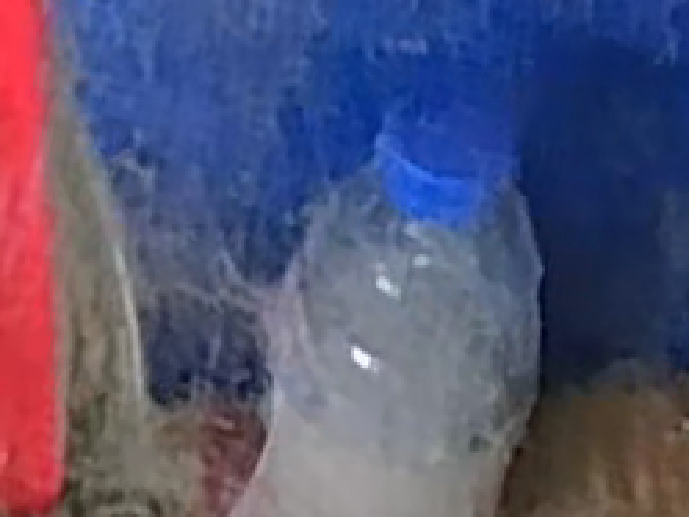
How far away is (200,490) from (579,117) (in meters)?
0.188

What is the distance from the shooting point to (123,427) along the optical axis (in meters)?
0.295

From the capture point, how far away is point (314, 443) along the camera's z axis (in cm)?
58.6

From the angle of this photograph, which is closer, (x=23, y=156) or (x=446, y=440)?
(x=23, y=156)

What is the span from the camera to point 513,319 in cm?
56.5

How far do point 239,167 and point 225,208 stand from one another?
17mm

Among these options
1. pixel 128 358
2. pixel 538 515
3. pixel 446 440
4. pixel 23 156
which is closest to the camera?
pixel 23 156

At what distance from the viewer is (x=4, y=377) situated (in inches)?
10.57

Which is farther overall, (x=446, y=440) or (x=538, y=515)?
(x=538, y=515)

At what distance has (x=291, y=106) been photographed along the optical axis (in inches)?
24.24

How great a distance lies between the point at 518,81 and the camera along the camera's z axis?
0.614m

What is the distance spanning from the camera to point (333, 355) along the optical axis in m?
0.568

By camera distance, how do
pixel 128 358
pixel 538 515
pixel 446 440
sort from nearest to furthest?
pixel 128 358 → pixel 446 440 → pixel 538 515

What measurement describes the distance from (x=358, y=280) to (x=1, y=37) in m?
0.334

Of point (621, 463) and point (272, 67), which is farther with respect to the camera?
point (621, 463)

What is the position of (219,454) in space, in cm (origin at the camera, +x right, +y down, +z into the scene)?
(-4.4, 7.0, 65.9)

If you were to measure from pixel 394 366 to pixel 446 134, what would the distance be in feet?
0.244

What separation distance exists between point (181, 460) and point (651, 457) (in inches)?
6.77

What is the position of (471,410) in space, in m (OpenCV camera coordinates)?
(0.039, 0.047, 0.569)

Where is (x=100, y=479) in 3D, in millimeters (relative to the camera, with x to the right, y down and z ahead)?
(-38, 35, 291)

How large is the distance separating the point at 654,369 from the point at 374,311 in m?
0.181

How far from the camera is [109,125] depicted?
612 millimetres

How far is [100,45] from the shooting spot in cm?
58.9
